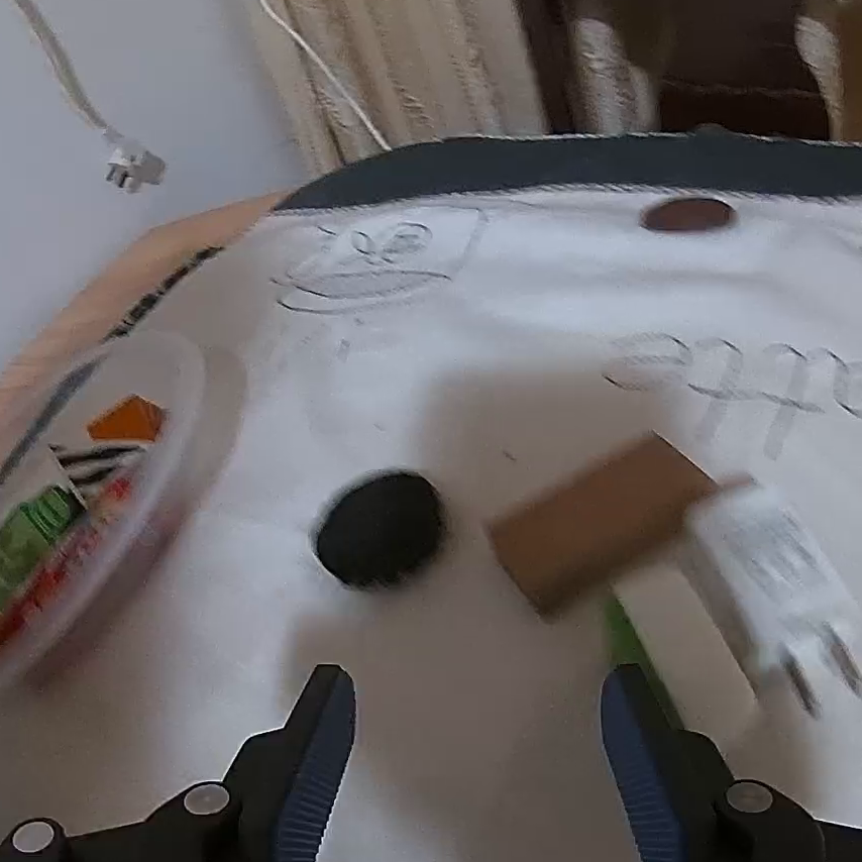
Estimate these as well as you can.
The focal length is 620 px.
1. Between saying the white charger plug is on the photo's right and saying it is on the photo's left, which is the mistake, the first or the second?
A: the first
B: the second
B
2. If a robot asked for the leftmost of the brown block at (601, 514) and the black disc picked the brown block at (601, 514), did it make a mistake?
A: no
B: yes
B
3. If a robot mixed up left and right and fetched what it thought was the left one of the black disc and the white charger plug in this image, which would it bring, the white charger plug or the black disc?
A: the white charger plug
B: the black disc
A
